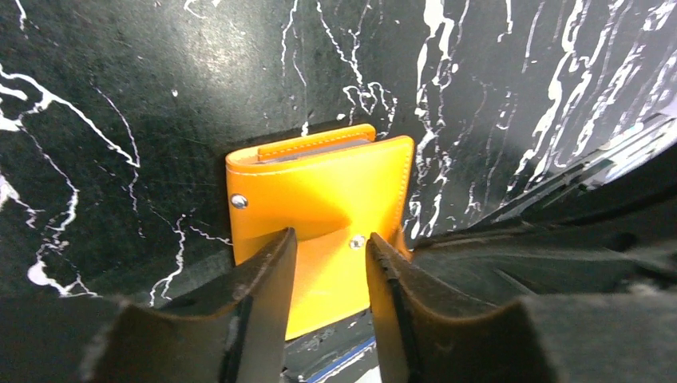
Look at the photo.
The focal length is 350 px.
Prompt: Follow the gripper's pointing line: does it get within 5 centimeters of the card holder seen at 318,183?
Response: yes

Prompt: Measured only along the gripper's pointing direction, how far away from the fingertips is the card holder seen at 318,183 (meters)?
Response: about 0.009 meters

